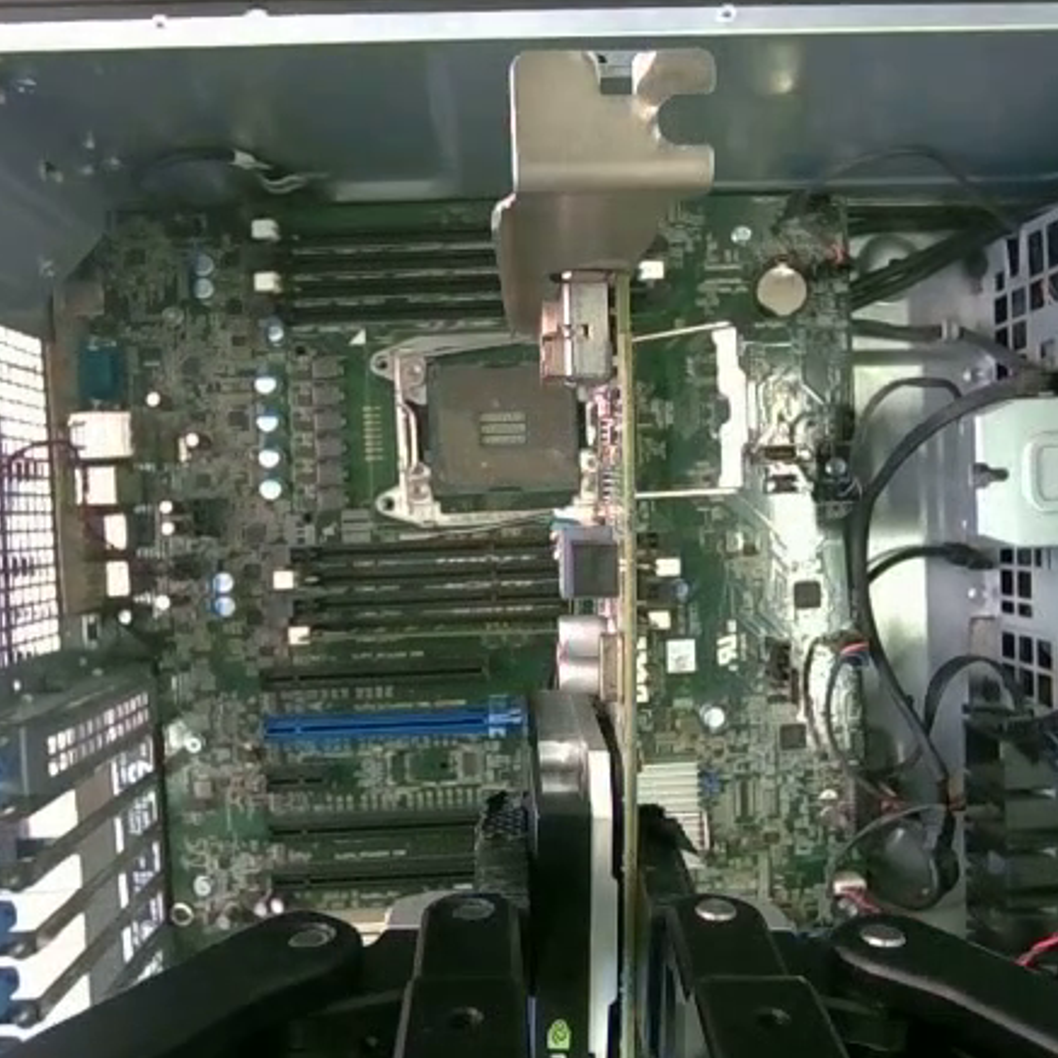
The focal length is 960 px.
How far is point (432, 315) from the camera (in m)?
0.378
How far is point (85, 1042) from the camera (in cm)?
8.0
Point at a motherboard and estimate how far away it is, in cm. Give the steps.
Location: (349, 497)
Edges: (71, 580), (840, 544)
Apparent size = √((840 - 71)² + (580 - 544)²) = 770 px
Real size ≈ 30.1 cm
Distance from the camera = focal length · real size / apparent size = 960 · 30.1 / 770 = 37.5 cm
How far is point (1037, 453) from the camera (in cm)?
30.9
